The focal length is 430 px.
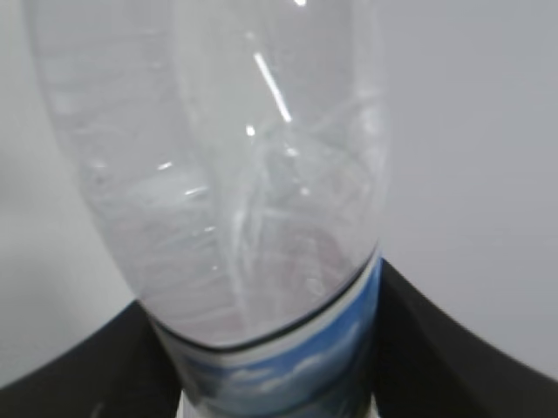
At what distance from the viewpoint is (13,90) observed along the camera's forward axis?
0.594 ft

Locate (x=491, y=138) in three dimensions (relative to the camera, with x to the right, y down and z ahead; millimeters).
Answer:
(137, -36, 281)

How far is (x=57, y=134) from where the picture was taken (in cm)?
20.0

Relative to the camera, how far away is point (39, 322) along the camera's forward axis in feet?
0.584

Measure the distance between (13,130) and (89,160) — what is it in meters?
0.037

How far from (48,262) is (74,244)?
0.019 metres

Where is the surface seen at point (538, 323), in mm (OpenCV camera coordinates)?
(183, 93, 307)

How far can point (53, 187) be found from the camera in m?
0.197

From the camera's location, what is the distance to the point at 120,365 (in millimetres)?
70

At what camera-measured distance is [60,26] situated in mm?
207

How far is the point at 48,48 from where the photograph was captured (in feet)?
0.655

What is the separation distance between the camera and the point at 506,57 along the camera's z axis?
274 millimetres

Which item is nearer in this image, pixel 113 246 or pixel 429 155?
pixel 113 246

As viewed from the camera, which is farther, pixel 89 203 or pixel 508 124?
pixel 508 124

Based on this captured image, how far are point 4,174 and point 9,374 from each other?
3.00 inches

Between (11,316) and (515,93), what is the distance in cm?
29.9

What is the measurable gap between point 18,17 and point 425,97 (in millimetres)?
225

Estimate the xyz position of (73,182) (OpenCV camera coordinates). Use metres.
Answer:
(-0.098, -0.005, 0.203)

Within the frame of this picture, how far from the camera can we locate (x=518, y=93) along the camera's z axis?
0.278 m

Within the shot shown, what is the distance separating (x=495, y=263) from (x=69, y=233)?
26.4 centimetres

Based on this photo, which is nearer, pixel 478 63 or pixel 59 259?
pixel 59 259
